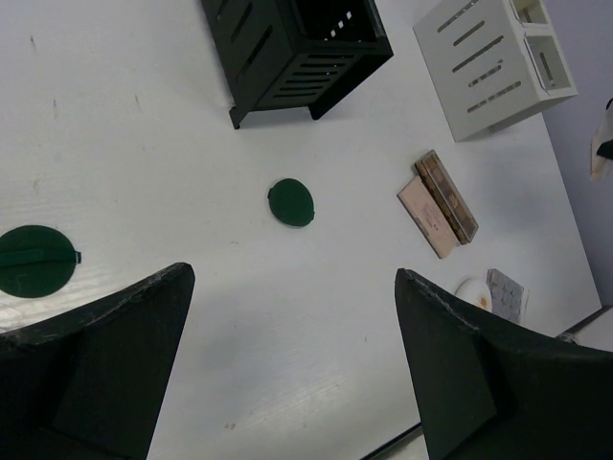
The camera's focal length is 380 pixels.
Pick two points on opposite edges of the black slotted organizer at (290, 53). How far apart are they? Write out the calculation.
Real size ≈ 15.8 cm
Edges: (221, 64), (389, 45)
Size in the image = √((389 − 221)² + (64 − 45)²) = 169 px
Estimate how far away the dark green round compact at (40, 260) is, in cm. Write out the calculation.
Real size ≈ 5.2 cm
Edges: (40, 226), (40, 296)
Size in the image = 296 − 226 = 70 px
Depth = focal length × real size ÷ size in the image = 380 × 5.2 ÷ 70 = 28.2 cm
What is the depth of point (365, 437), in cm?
38.5
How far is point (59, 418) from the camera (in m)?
0.073
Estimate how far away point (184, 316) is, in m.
0.146
